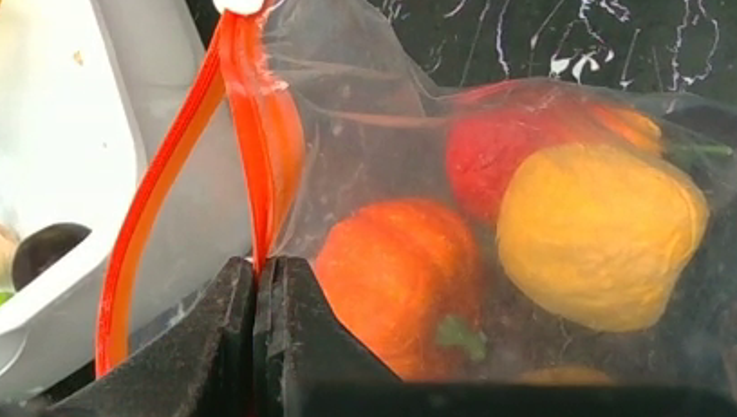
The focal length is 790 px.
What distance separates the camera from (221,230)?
1.464 feet

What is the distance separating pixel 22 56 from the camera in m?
0.608

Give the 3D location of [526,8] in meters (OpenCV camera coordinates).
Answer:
(0.081, -0.104, 0.410)

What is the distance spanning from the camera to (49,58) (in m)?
0.589

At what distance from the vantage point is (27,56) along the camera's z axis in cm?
60.4

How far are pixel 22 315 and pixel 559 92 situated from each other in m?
0.275

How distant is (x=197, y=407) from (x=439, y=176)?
21.7cm

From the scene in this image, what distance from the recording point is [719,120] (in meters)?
0.359

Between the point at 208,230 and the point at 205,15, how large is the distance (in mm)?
164

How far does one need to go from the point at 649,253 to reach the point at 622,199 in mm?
19

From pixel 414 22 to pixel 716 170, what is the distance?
0.176 m

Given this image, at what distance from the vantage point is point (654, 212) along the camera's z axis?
0.259 metres

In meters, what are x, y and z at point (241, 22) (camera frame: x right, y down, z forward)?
(-0.036, -0.052, 0.215)

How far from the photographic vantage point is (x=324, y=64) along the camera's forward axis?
221 millimetres

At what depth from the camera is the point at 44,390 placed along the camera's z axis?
0.481 metres

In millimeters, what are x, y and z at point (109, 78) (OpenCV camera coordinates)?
(-118, -59, 344)

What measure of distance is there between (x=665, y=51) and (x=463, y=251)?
0.163 m

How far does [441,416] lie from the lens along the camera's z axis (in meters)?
0.034
